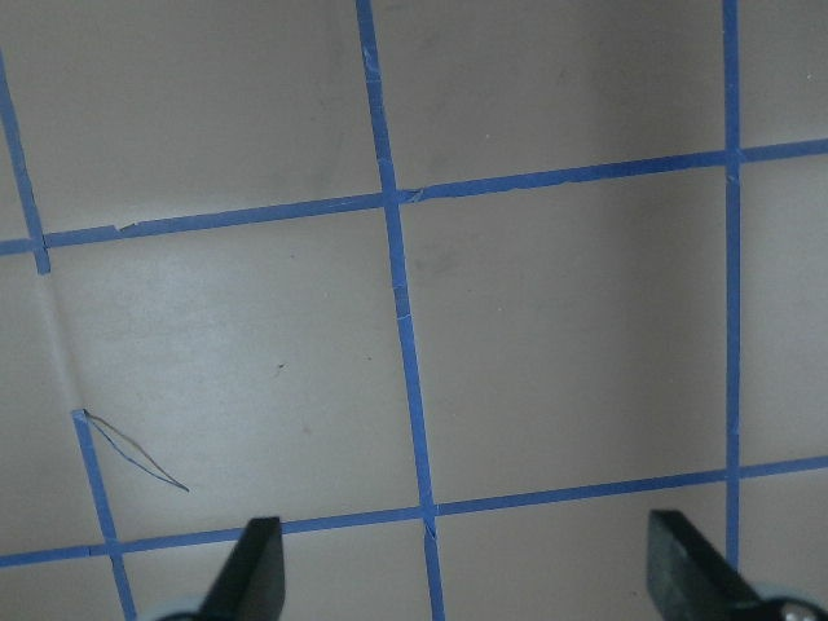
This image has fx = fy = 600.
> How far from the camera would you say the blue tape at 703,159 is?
41.7 cm
